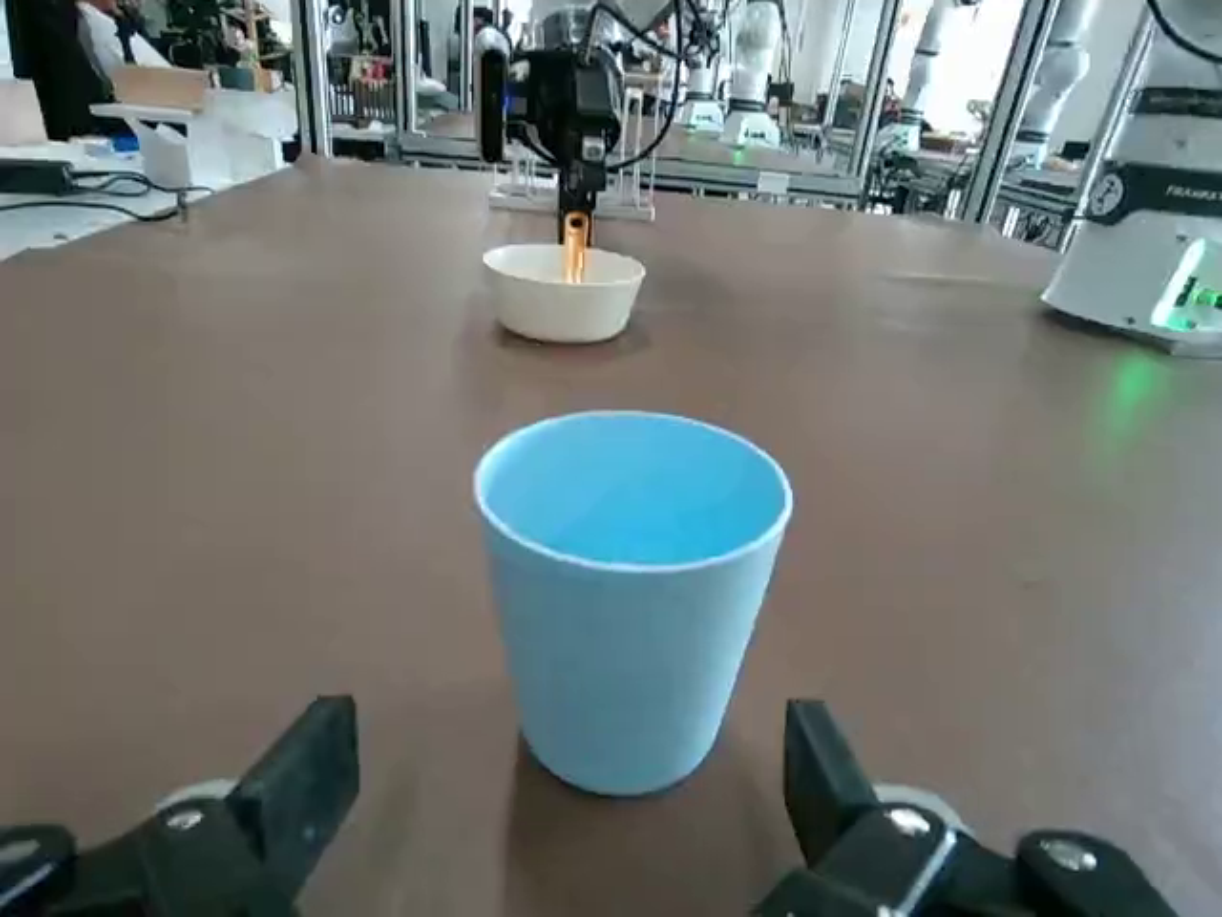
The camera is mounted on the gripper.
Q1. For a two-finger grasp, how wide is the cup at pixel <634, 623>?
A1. 66 mm

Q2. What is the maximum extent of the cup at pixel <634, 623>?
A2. 101 mm

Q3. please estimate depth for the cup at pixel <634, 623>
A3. 156 mm

